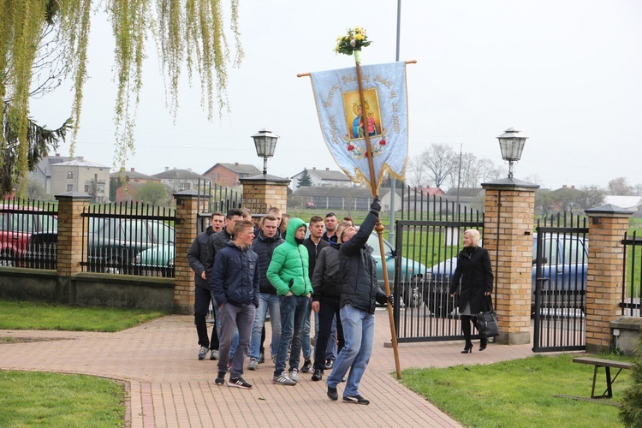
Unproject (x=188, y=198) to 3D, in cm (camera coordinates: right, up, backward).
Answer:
(-233, 28, -1579)

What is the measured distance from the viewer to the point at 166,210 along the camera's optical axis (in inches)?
666

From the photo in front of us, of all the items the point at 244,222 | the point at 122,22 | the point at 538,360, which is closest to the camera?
the point at 122,22

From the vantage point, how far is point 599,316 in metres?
12.6

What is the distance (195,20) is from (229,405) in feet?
11.9

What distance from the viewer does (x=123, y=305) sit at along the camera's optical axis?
16.8 meters

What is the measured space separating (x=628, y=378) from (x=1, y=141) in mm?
5831

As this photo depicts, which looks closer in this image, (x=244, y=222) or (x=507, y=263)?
(x=244, y=222)

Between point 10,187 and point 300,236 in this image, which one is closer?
point 300,236

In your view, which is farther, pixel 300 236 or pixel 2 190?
pixel 2 190

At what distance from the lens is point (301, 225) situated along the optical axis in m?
9.72

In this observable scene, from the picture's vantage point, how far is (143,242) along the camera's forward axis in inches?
677

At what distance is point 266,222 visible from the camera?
1034cm

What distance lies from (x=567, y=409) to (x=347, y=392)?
2.15m

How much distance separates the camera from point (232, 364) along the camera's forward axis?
951 centimetres

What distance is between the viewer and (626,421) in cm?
695

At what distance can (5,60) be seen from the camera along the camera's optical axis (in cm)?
754

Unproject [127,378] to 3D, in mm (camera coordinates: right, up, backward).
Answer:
(-2109, -1800, -9781)

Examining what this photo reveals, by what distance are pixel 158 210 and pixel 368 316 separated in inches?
325

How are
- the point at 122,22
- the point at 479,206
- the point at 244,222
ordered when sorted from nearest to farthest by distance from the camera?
the point at 122,22 < the point at 244,222 < the point at 479,206

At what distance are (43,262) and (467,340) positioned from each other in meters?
9.42

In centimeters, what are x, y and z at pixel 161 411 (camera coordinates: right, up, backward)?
(-146, -180, -818)

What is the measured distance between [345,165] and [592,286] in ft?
14.4
